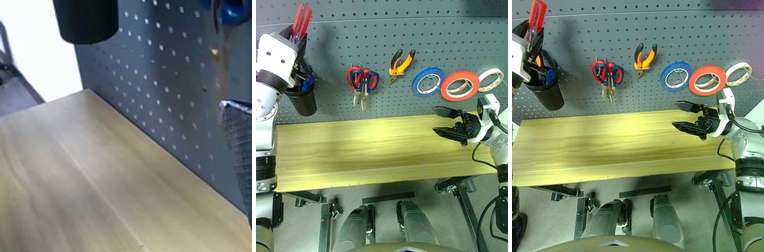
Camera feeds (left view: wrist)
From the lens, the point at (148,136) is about 0.608m away.
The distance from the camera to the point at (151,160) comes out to 0.558m.
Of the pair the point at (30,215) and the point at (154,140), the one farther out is the point at (154,140).
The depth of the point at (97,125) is 0.654m.
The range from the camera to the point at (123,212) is 0.484m.
